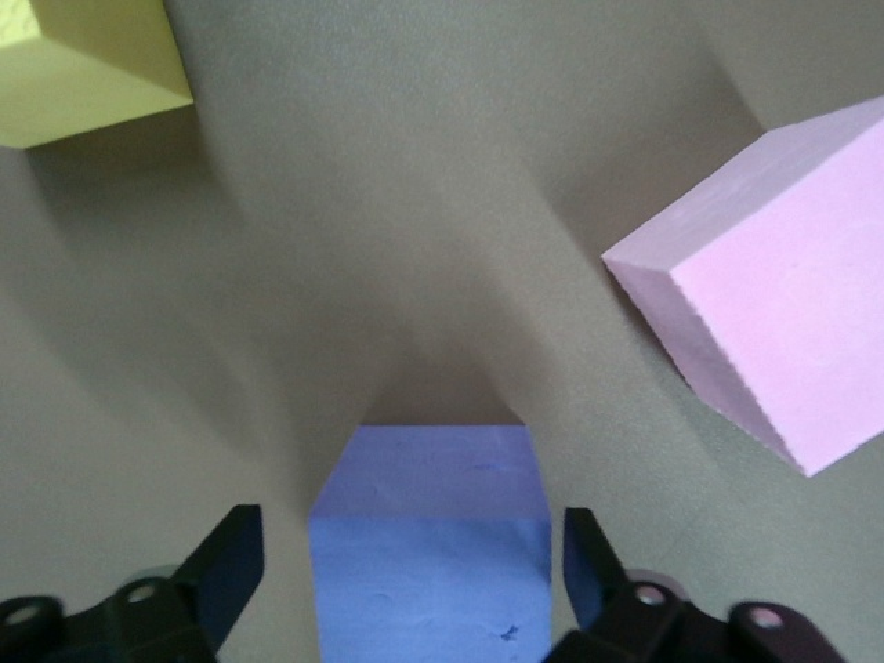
- As seen from the camera, a string stretched from the gripper to the pink block @ (774,318) would run in which direction, left or right?
- right
- Pushing the pink block @ (774,318) over toward the purple block @ (428,484): right or left, camera view?
- left
